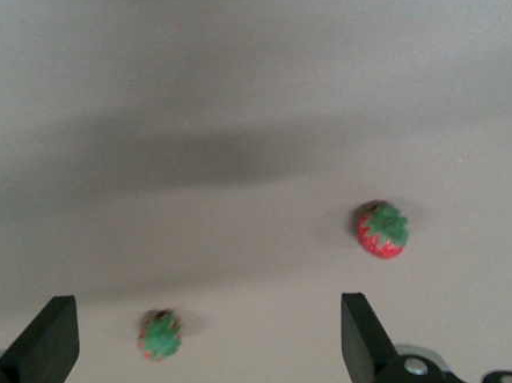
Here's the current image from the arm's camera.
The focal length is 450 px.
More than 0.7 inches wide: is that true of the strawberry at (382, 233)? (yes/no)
Yes
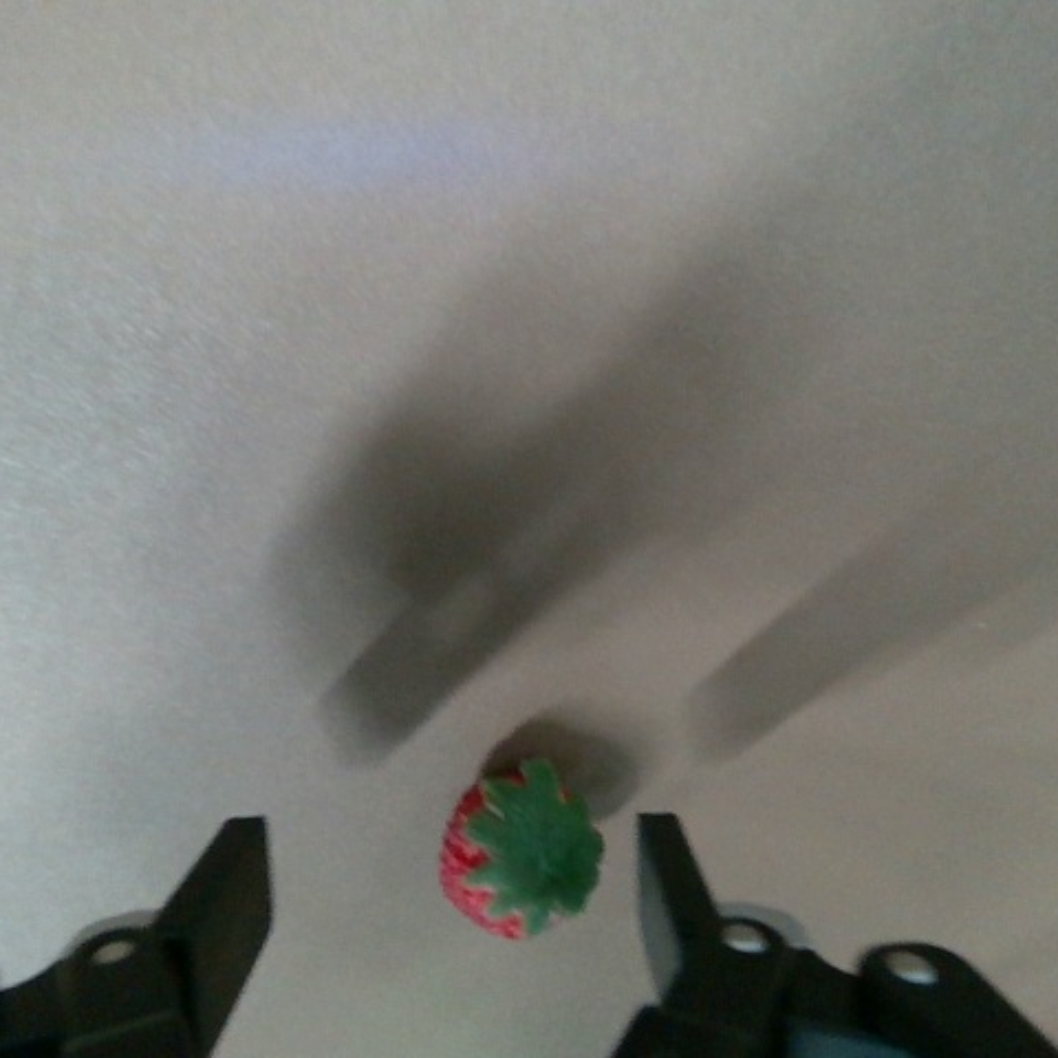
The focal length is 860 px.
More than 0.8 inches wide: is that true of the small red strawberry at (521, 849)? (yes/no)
Yes
